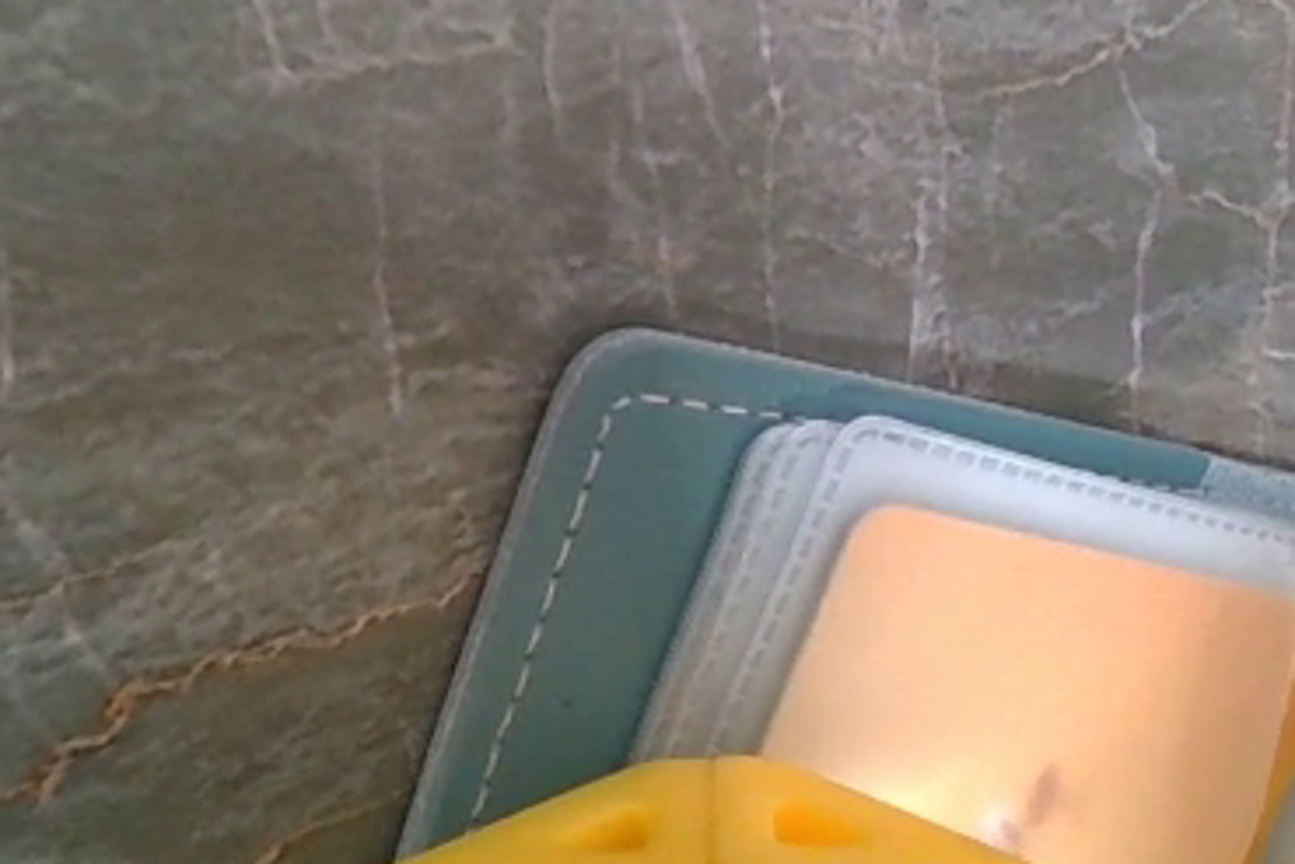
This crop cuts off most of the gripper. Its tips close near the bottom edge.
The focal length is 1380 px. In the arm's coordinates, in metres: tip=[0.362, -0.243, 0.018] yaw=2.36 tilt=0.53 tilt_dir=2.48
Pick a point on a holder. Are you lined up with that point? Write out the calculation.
Holder: at (579, 543)
Where the gripper would land: (662, 772)
Gap right in the picture: about -0.006 m
Gap up in the picture: about 0.021 m
Picture right, in the arm's axes = (cos(yaw), sin(yaw)) = (cos(2.36), sin(2.36)) = (-0.710, 0.704)
Picture up, in the arm's axes = (-sin(yaw), cos(yaw)) = (-0.704, -0.710)
Move = gap right * picture right + gap up * picture up = -0.006 * (-0.710, 0.704) + 0.021 * (-0.704, -0.710) = (-0.011, -0.019) m
New position = tip + move = (0.362, -0.243) + (-0.011, -0.019) = (0.351, -0.262) m
Distance to move = sqrt((-0.011)^2 + (-0.019)^2) = 0.022 m
Lined up (within 0.02 m)? 0.022 >= 0.02, so no
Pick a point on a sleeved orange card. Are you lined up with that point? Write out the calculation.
Sleeved orange card: at (1055, 683)
Where the gripper would land: (662, 772)
Gap right in the picture: about 0.029 m
Gap up in the picture: about 0.002 m
Picture right, in the arm's axes = (cos(yaw), sin(yaw)) = (cos(2.36), sin(2.36)) = (-0.710, 0.704)
Picture up, in the arm's axes = (-sin(yaw), cos(yaw)) = (-0.704, -0.710)
Move = gap right * picture right + gap up * picture up = 0.029 * (-0.710, 0.704) + 0.002 * (-0.704, -0.710) = (-0.022, 0.019) m
New position = tip + move = (0.362, -0.243) + (-0.022, 0.019) = (0.340, -0.224) m
Distance to move = sqrt((-0.022)^2 + 0.019^2) = 0.029 m
Lined up (within 0.02 m)? 0.029 >= 0.02, so no
